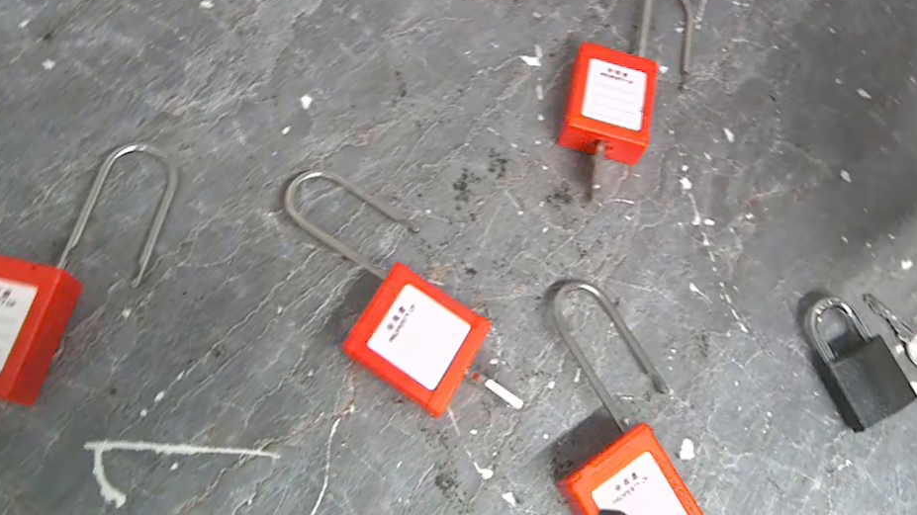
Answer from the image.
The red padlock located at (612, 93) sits 31cm from the camera.
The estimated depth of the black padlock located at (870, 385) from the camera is 28cm.
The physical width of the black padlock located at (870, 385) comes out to 3cm.
